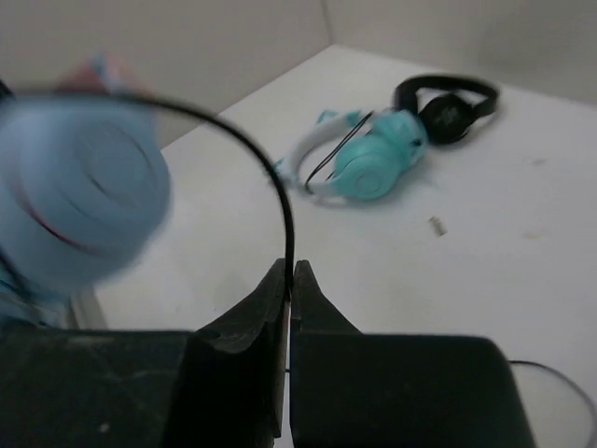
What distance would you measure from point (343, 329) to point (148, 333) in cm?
5.2

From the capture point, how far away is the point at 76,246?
143 mm

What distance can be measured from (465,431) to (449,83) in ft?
2.221

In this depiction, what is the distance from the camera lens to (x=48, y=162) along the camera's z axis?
0.132m

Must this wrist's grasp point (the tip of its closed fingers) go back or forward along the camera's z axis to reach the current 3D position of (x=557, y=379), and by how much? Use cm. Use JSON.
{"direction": "forward", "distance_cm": 15.7}

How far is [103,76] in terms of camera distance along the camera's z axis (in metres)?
0.241

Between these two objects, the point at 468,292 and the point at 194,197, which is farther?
the point at 194,197

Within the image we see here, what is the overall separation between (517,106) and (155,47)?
62.1 centimetres

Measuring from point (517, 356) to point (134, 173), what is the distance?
0.343 meters

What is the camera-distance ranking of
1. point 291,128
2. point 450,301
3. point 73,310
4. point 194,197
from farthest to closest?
point 291,128
point 194,197
point 73,310
point 450,301

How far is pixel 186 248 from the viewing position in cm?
52.8

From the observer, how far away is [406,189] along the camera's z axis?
0.498 metres

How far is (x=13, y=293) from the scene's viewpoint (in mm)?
149

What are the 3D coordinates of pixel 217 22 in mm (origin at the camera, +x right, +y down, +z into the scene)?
(-173, -385, 705)

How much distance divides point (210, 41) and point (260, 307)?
744 millimetres

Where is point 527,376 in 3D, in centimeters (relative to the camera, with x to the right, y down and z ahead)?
(19.1, 13.4, 31.3)

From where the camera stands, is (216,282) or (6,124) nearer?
(6,124)

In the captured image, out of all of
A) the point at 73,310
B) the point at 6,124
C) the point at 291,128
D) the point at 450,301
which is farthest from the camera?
the point at 291,128

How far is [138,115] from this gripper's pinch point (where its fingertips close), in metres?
0.103

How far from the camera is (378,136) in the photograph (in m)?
0.472

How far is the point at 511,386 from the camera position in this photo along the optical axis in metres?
0.031

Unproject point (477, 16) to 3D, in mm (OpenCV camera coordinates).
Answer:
(266, -320, 565)

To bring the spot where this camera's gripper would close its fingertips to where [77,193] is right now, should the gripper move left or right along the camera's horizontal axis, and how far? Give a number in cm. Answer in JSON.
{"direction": "left", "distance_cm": 8.1}

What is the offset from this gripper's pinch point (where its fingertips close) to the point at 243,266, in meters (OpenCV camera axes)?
(-0.076, 0.040, 0.329)

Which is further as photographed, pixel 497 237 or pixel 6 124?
pixel 497 237

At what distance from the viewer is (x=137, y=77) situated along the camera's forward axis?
661 millimetres

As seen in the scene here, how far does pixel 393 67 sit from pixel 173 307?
601 millimetres
